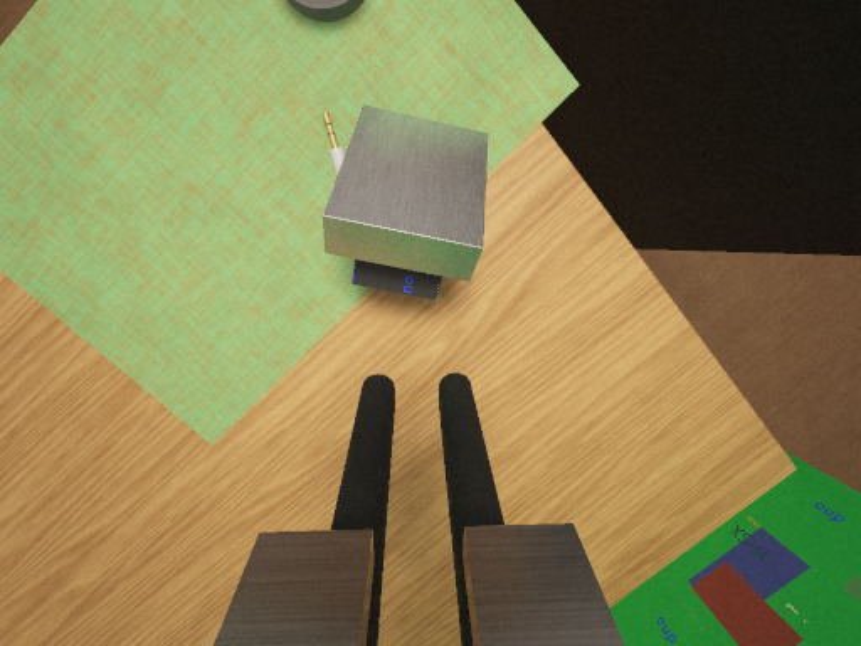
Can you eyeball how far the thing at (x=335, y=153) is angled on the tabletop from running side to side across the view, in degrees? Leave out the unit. 75
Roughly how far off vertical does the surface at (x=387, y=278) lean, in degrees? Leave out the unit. 90
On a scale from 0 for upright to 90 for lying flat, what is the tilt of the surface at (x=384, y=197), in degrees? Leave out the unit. 46
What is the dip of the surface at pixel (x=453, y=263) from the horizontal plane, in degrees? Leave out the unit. 46
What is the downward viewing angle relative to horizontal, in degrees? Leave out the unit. 78
